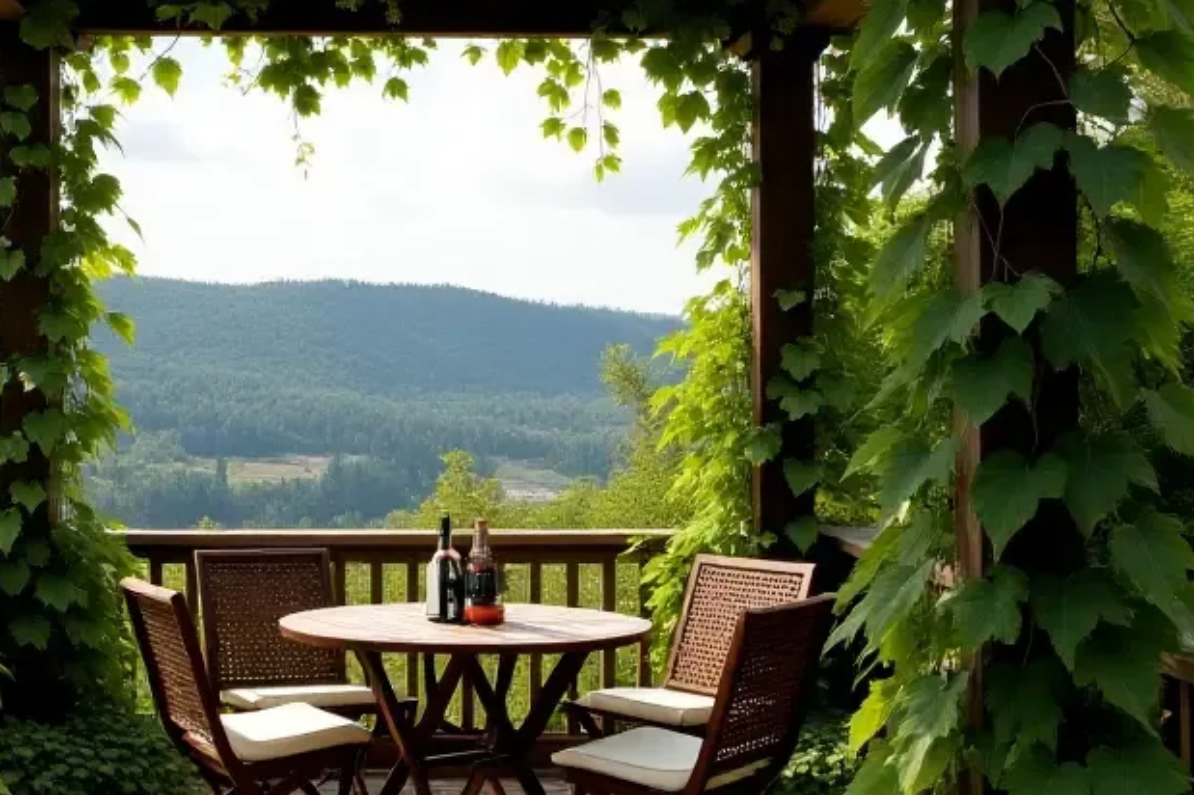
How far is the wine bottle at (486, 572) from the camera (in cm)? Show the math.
Opposite edges: (484, 520), (484, 626)
Real size ≈ 31.7 cm
Apparent size = 626 − 520 = 106 px
Focal length ≈ 1780 px
Depth = focal length × real size ÷ apparent size = 1780 × 31.7 ÷ 106 = 532.3 cm
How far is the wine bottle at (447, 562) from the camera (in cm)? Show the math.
Opposite edges: (447, 515), (444, 623)
Real size ≈ 32.2 cm
Apparent size = √((447 − 444)² + (623 − 515)²) = 108 px
Depth = focal length × real size ÷ apparent size = 1780 × 32.2 ÷ 108 = 530.7 cm
